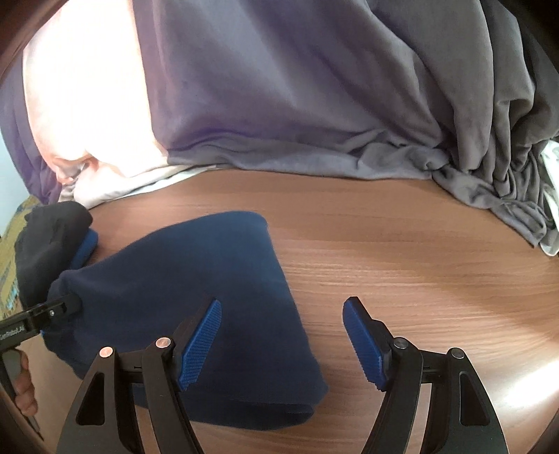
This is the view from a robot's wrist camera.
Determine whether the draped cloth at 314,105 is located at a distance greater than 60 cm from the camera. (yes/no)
no

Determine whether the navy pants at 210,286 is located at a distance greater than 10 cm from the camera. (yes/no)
yes

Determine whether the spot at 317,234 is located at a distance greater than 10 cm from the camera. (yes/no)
yes

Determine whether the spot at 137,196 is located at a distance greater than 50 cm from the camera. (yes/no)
no

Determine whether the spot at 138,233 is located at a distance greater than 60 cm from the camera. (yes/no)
no

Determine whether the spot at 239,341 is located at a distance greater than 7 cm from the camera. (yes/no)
yes

